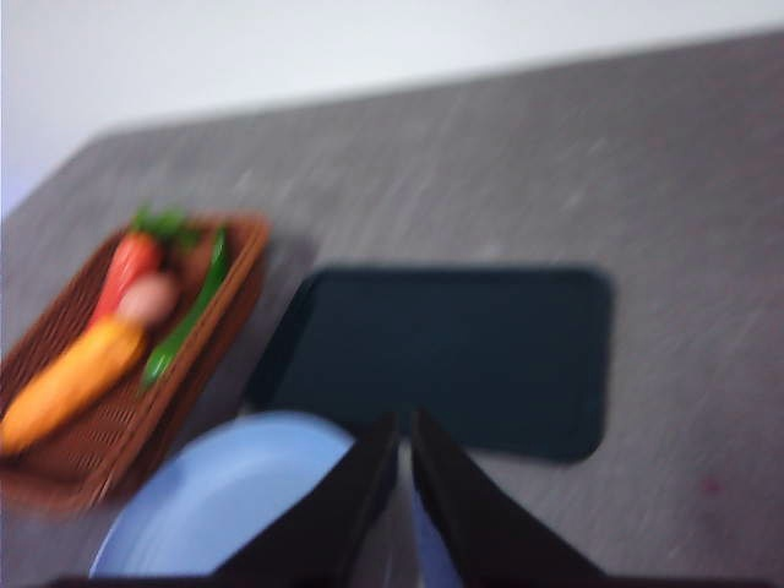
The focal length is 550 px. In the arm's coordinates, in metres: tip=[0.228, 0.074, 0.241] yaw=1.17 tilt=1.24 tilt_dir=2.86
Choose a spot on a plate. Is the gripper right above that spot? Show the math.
Plate: pixel (232, 495)
Spot straight below the gripper: below the picture
Offset right in the picture ≈ -0.199 m
Offset up in the picture ≈ 0.124 m
Picture right, in the arm's axes = (cos(yaw), sin(yaw)) = (cos(1.17), sin(1.17)) = (0.390, 0.921)
Picture up, in the arm's axes = (-sin(yaw), cos(yaw)) = (-0.921, 0.390)
Move = offset right × picture right + offset up × picture up = -0.199 × (0.390, 0.921) + 0.124 × (-0.921, 0.390) = (-0.192, -0.135) m
New position = tip + move = (0.228, 0.074) + (-0.192, -0.135) = (0.036, -0.061) m
Length of the move = √((-0.192)² + (-0.135)²) = 0.235 m
Lined up (within 0.02 m)? 0.235 ≥ 0.02, so no
